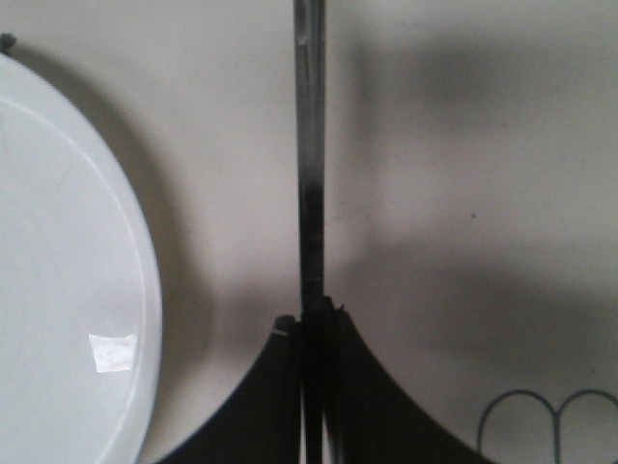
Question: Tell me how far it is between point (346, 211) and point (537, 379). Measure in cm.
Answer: 8.2

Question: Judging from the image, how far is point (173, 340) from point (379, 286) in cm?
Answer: 7.2

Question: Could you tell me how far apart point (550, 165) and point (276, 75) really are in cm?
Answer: 9.6

